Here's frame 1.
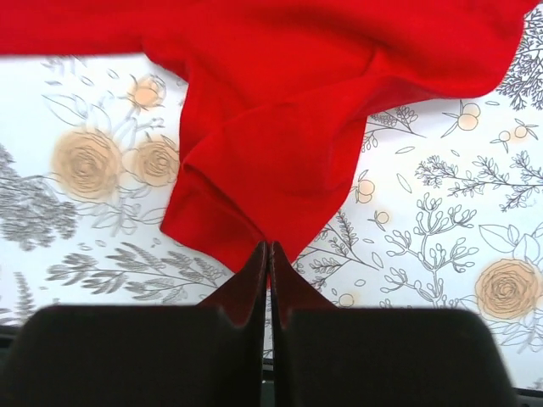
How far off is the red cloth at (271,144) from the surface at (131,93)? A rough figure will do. In the real scene, the surface at (131,93) and the red cloth at (271,144) are separated by 86 mm, point to point.
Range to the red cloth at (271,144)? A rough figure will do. The camera sees the red cloth at (271,144) at a depth of 170 mm.
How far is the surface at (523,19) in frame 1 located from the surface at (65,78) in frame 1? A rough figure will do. The Euclidean distance from the surface at (523,19) in frame 1 to the surface at (65,78) in frame 1 measures 239 mm.
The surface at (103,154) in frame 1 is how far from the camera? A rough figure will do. The distance from the camera to the surface at (103,154) in frame 1 is 191 mm.
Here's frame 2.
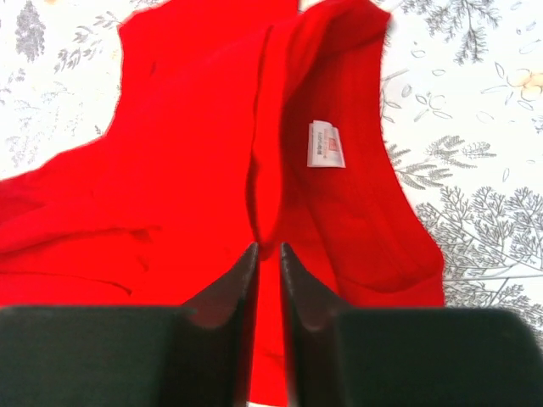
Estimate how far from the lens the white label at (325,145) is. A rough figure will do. In camera coordinates, the white label at (325,145) has a depth of 194 mm.
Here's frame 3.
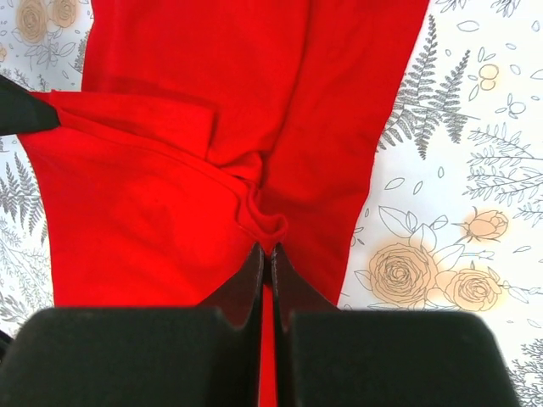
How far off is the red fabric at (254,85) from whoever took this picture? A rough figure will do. Along the camera's viewing axis, the red fabric at (254,85) is 211 mm out.
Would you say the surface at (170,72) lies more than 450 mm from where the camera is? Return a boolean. False
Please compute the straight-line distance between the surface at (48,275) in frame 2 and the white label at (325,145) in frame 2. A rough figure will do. From the surface at (48,275) in frame 2 to the white label at (325,145) in frame 2 it is 332 mm.
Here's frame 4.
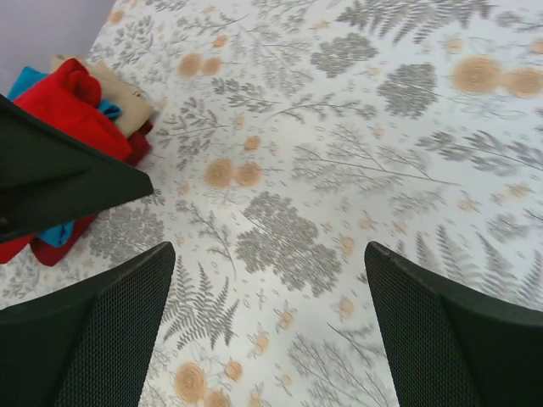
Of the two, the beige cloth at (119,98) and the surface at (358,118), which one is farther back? Of the beige cloth at (119,98) and the surface at (358,118), the more distant from the viewpoint is the beige cloth at (119,98).
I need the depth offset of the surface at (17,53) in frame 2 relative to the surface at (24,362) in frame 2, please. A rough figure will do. The distance from the camera to the surface at (17,53) in frame 2 minus the distance to the surface at (24,362) in frame 2 comes out to 332 mm.
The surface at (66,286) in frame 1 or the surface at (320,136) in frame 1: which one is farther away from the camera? Given the surface at (66,286) in frame 1 and the surface at (320,136) in frame 1, the farther one from the lens is the surface at (66,286) in frame 1.
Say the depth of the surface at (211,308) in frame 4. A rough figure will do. Looking through the camera, the surface at (211,308) in frame 4 is about 369 mm away.
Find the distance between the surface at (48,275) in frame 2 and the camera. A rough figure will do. The estimated depth of the surface at (48,275) in frame 2 from the camera is 353 mm.
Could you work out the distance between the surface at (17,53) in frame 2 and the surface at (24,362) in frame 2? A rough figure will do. The distance from the surface at (17,53) in frame 2 to the surface at (24,362) in frame 2 is 458 mm.
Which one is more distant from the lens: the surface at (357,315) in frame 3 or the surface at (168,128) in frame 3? Of the surface at (357,315) in frame 3 and the surface at (168,128) in frame 3, the more remote from the camera is the surface at (168,128) in frame 3.
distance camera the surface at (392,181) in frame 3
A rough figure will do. Looking through the camera, the surface at (392,181) in frame 3 is about 203 mm away.
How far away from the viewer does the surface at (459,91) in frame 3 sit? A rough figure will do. The image puts the surface at (459,91) in frame 3 at a depth of 183 mm.
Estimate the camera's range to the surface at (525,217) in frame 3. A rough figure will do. Relative to the camera, the surface at (525,217) in frame 3 sits at a depth of 181 mm.
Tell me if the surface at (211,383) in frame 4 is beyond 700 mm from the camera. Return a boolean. False
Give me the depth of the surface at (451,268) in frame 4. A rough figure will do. From the lens, the surface at (451,268) in frame 4 is about 286 mm away.
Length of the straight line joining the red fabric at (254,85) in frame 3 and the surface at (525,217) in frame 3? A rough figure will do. The straight-line distance between the red fabric at (254,85) in frame 3 and the surface at (525,217) in frame 3 is 174 mm.
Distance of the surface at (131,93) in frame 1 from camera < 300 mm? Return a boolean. True
